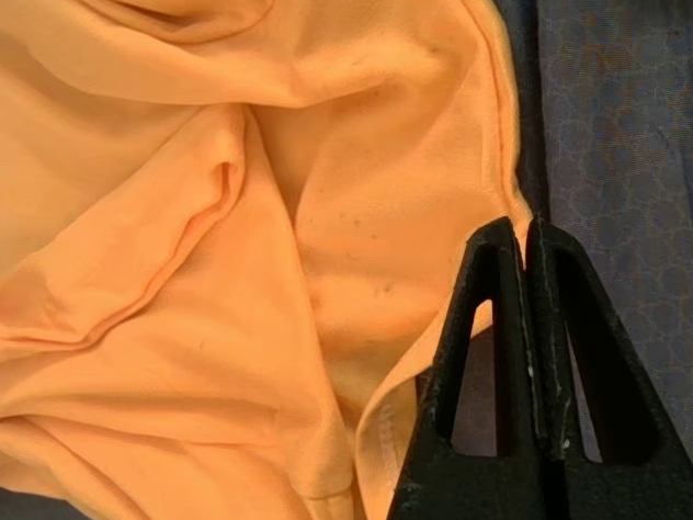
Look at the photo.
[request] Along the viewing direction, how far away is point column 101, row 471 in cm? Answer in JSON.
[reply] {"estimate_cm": 23.8}
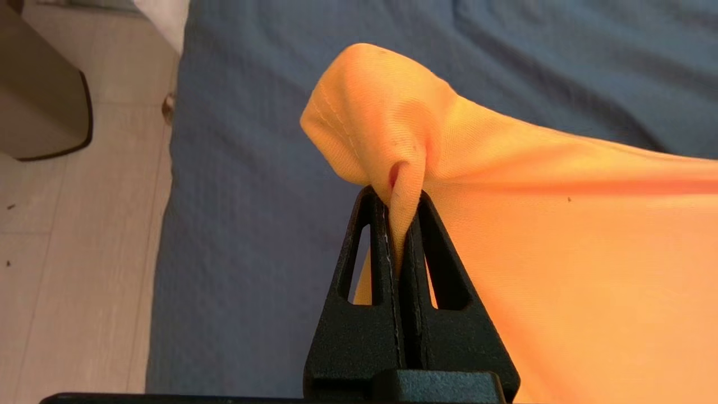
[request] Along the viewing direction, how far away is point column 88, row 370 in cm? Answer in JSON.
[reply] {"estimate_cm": 77.3}
